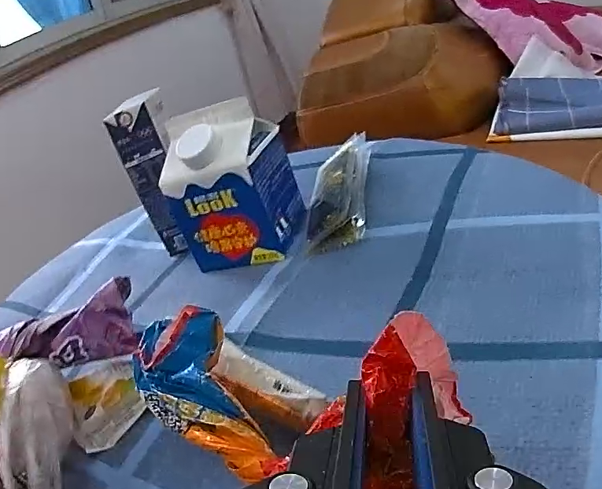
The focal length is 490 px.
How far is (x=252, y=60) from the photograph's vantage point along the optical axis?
96.16 inches

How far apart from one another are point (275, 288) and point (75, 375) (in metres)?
0.140

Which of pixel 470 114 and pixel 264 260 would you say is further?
pixel 470 114

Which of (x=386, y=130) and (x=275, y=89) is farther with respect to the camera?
(x=275, y=89)

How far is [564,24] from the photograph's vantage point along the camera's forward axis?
1.237m

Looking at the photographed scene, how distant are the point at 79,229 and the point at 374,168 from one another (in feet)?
4.961

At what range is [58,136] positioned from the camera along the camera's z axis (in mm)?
1548

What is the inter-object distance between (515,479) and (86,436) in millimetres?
238

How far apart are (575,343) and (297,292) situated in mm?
168

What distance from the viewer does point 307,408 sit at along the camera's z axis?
0.163m

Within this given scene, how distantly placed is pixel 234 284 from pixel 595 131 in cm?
80.0

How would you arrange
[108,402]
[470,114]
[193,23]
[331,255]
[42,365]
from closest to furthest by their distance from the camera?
[42,365]
[108,402]
[331,255]
[470,114]
[193,23]

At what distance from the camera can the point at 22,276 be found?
1420 mm

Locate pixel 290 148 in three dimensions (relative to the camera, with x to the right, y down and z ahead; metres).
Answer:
(-0.062, -0.513, 2.565)

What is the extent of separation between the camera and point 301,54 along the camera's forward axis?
8.362 ft

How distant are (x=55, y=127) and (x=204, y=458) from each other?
1.651m

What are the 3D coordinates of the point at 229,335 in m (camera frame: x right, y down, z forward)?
(-0.044, 0.054, 0.286)

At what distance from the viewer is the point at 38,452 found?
16.7cm

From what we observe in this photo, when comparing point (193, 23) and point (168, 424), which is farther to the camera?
point (193, 23)

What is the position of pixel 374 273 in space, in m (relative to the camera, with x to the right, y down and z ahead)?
(0.044, 0.018, 0.287)

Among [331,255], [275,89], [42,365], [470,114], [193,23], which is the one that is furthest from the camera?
[275,89]

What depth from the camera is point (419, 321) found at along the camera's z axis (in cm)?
13.3

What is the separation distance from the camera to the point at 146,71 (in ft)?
6.266
